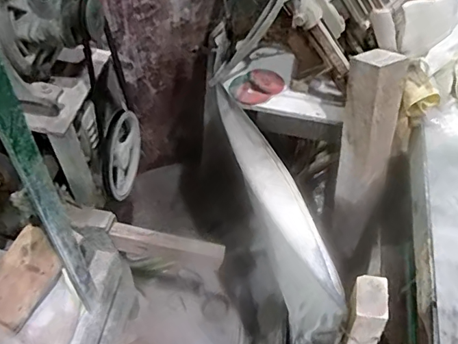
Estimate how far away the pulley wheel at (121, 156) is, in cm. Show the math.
Edges: (125, 109), (116, 201)
Real size ~ 21.8 cm
Apparent size = sqrt((125 - 116)**2 + (201 - 109)**2) = 92 px
Focal length ~ 450 px
Distance from the camera = focal length * real size / apparent size = 450 * 21.8 / 92 = 106.6 cm
